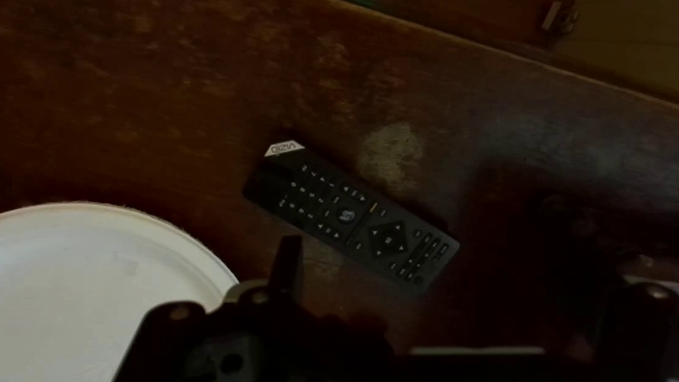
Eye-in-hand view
**Say which is more distant from the camera: the point at (661,259) or the remote at (352,217).**
the remote at (352,217)

**The remote at (352,217) to the plate at (75,297), how far?**
21.8 centimetres

**Estimate how far the point at (503,175) lies from the point at (45,263) in the physical scene.**
34.9 centimetres

**Tell me how far into the scene the point at (365,117) sits, measured from the camera.**
33.1 centimetres

**camera to the point at (256,81) distance pls**
31.9 centimetres

**The point at (311,40) from the point at (661,259), distance?**
25.2 centimetres

